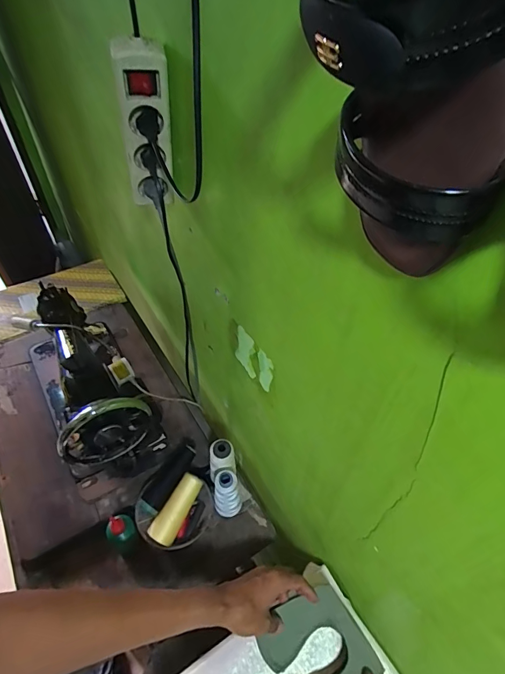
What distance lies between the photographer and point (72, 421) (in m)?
0.558

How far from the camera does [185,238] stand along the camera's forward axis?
1.949 ft

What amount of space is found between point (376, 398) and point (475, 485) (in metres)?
0.097

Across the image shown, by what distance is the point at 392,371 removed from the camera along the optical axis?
1.017ft

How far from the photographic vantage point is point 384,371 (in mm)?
319

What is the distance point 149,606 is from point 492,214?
482 millimetres

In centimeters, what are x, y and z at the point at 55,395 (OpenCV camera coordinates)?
(-41.0, 12.1, 81.9)

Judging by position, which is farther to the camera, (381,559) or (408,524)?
(381,559)

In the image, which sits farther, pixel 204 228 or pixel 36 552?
pixel 36 552

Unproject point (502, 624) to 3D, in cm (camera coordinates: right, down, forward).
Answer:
(20.1, 23.1, 31.7)

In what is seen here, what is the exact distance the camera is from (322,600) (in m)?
0.568

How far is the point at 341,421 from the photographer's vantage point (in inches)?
17.19

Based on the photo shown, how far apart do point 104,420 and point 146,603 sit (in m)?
0.247

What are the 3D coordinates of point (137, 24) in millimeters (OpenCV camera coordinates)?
(-104, -281, 354)

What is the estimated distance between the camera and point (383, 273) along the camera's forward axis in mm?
267

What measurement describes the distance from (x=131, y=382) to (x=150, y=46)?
490mm

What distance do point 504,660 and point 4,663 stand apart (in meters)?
0.428

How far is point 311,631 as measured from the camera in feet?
1.834

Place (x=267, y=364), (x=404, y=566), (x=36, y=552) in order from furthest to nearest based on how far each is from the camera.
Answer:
(x=36, y=552), (x=267, y=364), (x=404, y=566)

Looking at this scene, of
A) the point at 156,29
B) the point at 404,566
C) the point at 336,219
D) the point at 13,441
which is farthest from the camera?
the point at 13,441

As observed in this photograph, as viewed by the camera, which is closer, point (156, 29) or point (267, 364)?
point (156, 29)

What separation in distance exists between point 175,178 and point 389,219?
40.3cm

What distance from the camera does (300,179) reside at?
0.990 feet
